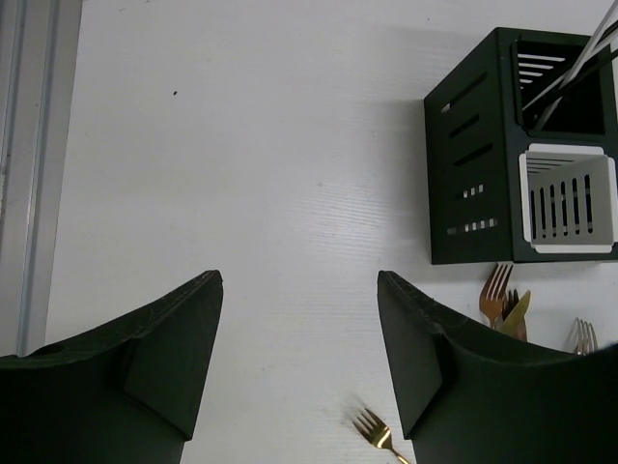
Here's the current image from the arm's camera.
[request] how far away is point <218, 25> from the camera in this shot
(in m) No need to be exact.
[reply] ~0.39 m
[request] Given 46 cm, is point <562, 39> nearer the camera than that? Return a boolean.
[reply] true
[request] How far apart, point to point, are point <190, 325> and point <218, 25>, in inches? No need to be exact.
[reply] ~15 in
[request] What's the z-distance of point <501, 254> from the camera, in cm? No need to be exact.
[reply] ~29 cm
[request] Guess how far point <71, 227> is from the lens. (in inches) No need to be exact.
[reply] ~14 in
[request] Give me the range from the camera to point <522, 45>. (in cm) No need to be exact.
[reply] ~31 cm
